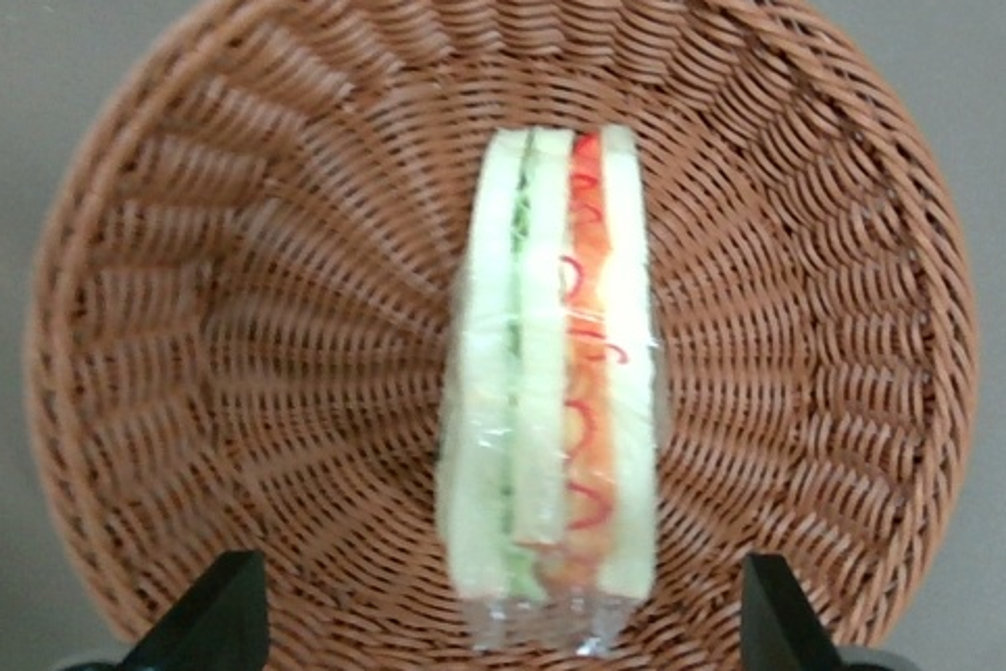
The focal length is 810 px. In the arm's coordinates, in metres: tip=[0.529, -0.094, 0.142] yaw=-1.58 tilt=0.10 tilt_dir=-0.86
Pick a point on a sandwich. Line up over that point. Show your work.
Sandwich: pixel (555, 371)
Spot straight below the gripper: (510, 543)
Offset right in the image ≈ 0.012 m
Offset up in the image ≈ 0.032 m
Image right, in the arm's axes = (cos(yaw), sin(yaw)) = (cos(-1.58), sin(-1.58)) = (-0.009, -1.000)
Image up, in the arm's axes = (-sin(yaw), cos(yaw)) = (1.000, -0.009)
Move = offset right · image right + offset up · image up = 0.012 · (-0.009, -1.000) + 0.032 · (1.000, -0.009) = (0.032, -0.012) m
Target = tip + move = (0.529, -0.094) + (0.032, -0.012) = (0.561, -0.106) m
Length of the move = √(0.032² + (-0.012)²) = 0.034 m
Already lined up (within 0.02 m)? 0.034 ≥ 0.02, so no
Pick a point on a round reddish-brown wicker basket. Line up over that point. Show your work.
Round reddish-brown wicker basket: pixel (211, 278)
Spot straight below the gripper: (510, 543)
Offset right in the image ≈ -0.101 m
Offset up in the image ≈ 0.052 m
Image right, in the arm's axes = (cos(yaw), sin(yaw)) = (cos(-1.58), sin(-1.58)) = (-0.009, -1.000)
Image up, in the arm's axes = (-sin(yaw), cos(yaw)) = (1.000, -0.009)
Move = offset right · image right + offset up · image up = -0.101 · (-0.009, -1.000) + 0.052 · (1.000, -0.009) = (0.053, 0.101) m
Target = tip + move = (0.529, -0.094) + (0.053, 0.101) = (0.582, 0.007) m
Length of the move = √(0.053² + 0.101²) = 0.114 m
Already lined up (within 0.02 m)? 0.114 ≥ 0.02, so no
